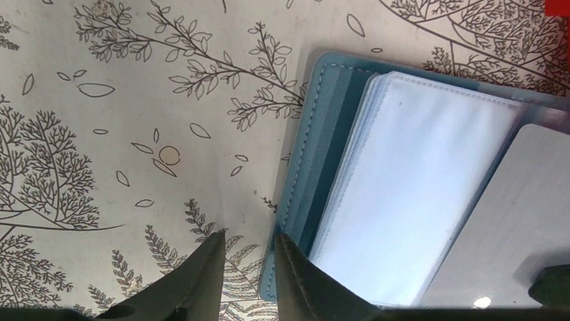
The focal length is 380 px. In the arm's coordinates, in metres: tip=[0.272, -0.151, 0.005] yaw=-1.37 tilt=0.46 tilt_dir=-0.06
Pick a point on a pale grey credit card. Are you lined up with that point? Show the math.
Pale grey credit card: pixel (533, 215)
Where the gripper would land: (249, 236)
Error right in the picture ~ 0.098 m
Error up in the picture ~ 0.018 m
Picture right, in the arm's axes = (cos(yaw), sin(yaw)) = (cos(-1.37), sin(-1.37)) = (0.199, -0.980)
Picture up, in the arm's axes = (-sin(yaw), cos(yaw)) = (0.980, 0.199)
Move = error right * picture right + error up * picture up = 0.098 * (0.199, -0.980) + 0.018 * (0.980, 0.199) = (0.037, -0.092) m
Target = tip + move = (0.272, -0.151) + (0.037, -0.092) = (0.309, -0.243) m
Length of the move = sqrt(0.037**2 + (-0.092)**2) = 0.099 m
Lined up (within 0.02 m)? 0.099 >= 0.02, so no
